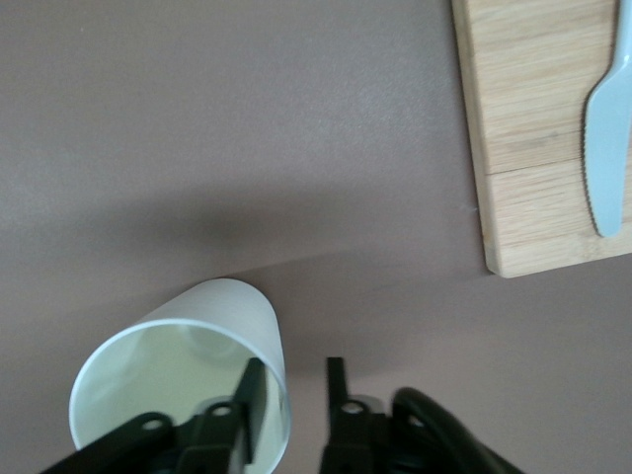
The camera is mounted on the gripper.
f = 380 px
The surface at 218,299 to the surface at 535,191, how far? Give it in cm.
15.9
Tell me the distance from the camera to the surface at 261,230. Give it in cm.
20.0
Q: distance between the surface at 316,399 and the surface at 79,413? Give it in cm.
12.3
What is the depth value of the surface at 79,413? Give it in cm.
13.3
